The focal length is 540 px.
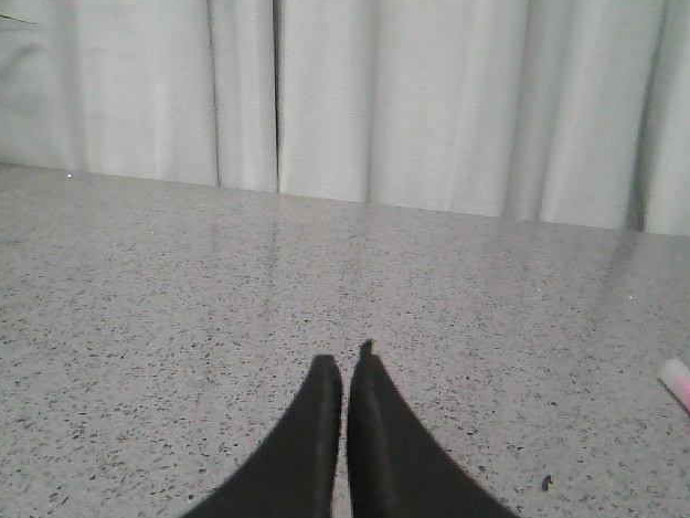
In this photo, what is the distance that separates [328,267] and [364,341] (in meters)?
0.118

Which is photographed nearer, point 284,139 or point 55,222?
point 55,222

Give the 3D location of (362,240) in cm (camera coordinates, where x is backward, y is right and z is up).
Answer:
(-50.5, 1.6, 1.8)

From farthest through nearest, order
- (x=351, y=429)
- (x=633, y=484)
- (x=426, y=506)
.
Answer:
(x=633, y=484)
(x=351, y=429)
(x=426, y=506)

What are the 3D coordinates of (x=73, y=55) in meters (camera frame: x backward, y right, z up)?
(-0.610, -0.304, 0.228)

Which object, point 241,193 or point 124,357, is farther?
point 241,193

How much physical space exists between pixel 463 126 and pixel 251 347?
14.31 inches

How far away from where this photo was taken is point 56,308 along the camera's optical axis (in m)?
0.347

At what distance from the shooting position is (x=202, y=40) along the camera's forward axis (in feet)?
1.899

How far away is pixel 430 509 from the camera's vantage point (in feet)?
0.214

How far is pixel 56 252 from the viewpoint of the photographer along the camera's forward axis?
0.431 meters

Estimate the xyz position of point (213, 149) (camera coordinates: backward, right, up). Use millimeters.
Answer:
(-624, -151, 126)

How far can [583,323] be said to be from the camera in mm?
385

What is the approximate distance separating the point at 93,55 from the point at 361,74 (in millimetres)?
300

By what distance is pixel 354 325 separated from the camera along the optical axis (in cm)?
35.4

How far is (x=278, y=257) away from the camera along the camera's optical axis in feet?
1.481

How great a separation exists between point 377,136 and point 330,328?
1.108ft

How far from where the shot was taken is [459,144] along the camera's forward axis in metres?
0.580

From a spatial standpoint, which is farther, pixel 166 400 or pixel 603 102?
pixel 603 102

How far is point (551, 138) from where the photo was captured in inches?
23.02

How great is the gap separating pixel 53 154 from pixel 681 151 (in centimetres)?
71.1

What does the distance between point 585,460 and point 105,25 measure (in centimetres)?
60.7

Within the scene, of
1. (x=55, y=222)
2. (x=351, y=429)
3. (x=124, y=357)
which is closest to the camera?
(x=351, y=429)
